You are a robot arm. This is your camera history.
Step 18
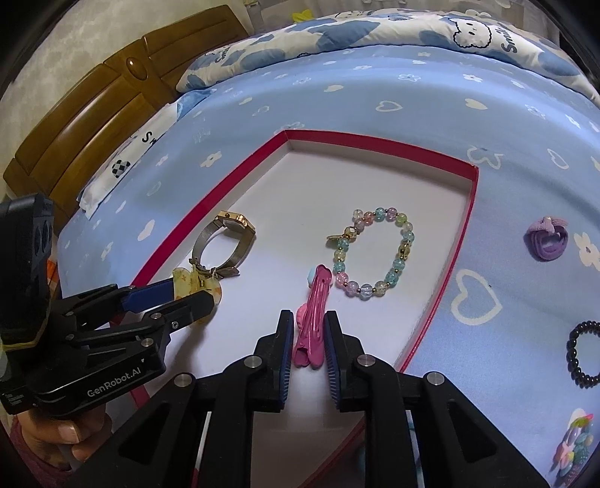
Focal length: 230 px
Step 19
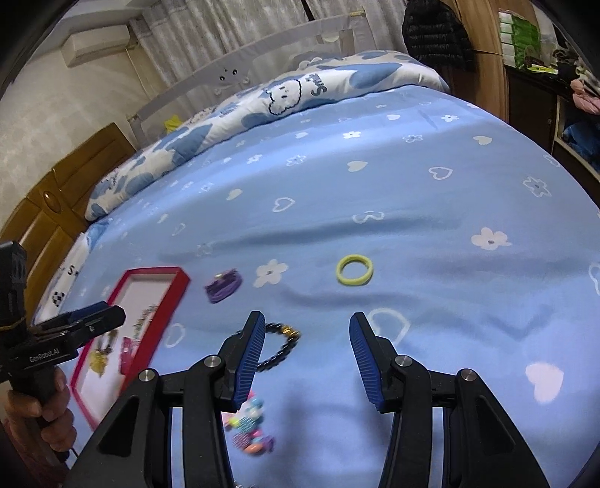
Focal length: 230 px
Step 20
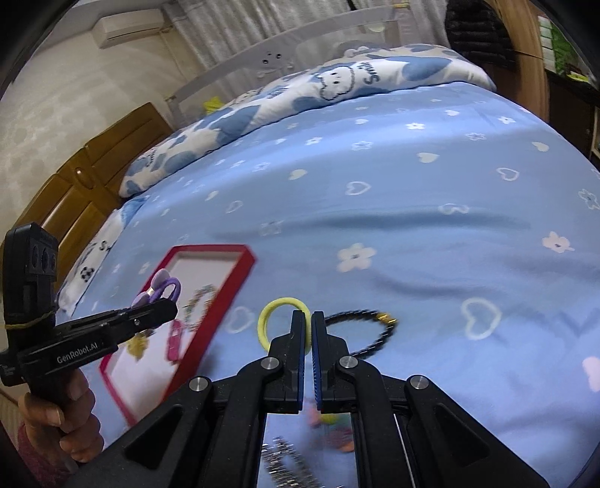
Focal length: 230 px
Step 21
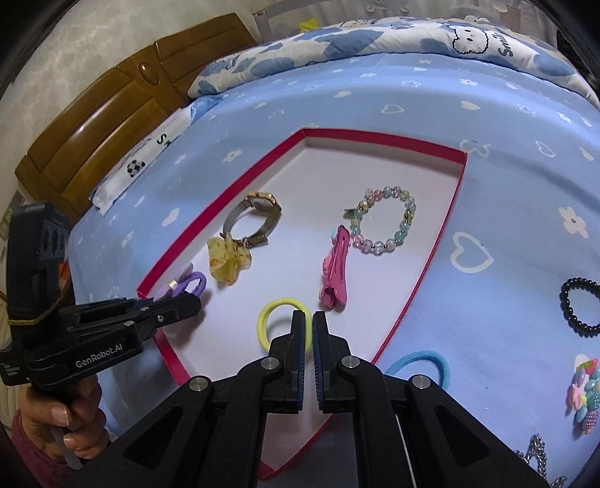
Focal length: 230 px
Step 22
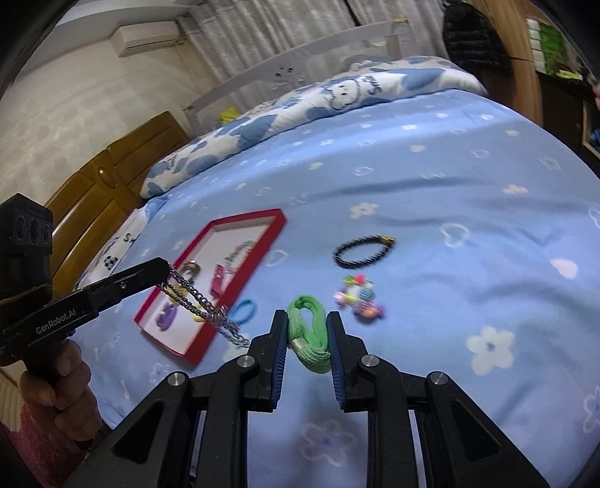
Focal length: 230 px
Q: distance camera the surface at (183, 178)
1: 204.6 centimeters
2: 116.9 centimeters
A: 2: 116.9 centimeters
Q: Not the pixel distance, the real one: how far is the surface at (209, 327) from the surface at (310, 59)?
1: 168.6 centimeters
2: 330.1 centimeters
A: 1: 168.6 centimeters
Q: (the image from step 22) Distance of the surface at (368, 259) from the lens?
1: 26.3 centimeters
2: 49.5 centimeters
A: 1: 26.3 centimeters
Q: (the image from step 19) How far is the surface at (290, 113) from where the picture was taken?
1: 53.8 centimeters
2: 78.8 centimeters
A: 2: 78.8 centimeters
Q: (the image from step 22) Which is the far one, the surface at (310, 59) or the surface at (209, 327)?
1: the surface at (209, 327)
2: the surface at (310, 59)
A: 2: the surface at (310, 59)
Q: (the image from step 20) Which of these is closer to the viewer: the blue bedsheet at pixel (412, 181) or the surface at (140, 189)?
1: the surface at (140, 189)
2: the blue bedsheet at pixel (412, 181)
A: 2: the blue bedsheet at pixel (412, 181)
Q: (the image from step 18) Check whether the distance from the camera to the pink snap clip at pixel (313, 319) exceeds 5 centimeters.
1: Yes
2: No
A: 1: Yes
